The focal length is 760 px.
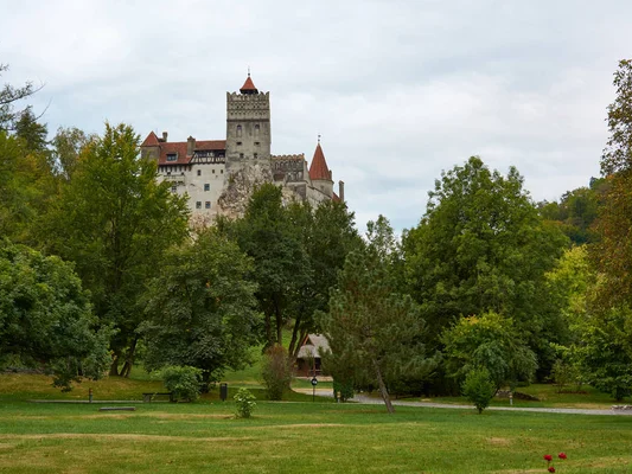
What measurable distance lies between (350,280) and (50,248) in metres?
22.5

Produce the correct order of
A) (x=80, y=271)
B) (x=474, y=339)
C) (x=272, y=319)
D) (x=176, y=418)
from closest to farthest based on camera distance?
1. (x=176, y=418)
2. (x=474, y=339)
3. (x=80, y=271)
4. (x=272, y=319)

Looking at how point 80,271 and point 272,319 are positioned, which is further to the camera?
point 272,319

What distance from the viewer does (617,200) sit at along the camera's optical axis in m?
22.1

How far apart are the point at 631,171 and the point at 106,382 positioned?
29.6 m

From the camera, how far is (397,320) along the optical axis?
29498 mm

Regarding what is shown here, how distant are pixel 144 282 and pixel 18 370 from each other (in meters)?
8.36

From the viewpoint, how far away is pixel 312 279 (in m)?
50.7

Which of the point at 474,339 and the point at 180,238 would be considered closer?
the point at 474,339

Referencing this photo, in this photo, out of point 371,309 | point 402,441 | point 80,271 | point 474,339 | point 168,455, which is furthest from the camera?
point 80,271

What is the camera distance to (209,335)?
3793 centimetres

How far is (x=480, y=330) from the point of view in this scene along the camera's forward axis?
3727 cm

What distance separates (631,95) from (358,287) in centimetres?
1208

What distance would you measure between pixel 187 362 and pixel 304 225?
18654 millimetres

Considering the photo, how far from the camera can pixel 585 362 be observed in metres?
30.1

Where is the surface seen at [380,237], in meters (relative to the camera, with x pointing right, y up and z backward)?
(5.61, -0.05, -66.83)

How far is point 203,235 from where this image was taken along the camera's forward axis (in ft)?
133

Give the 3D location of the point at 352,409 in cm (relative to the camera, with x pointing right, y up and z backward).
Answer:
(162, -759, -3352)

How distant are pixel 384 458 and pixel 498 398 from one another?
3078cm

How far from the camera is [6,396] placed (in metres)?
33.5

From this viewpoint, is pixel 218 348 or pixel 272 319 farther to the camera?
pixel 272 319

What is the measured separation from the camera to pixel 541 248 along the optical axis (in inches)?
2028

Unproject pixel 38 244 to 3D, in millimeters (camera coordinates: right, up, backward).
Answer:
(-16338, -455, -44631)
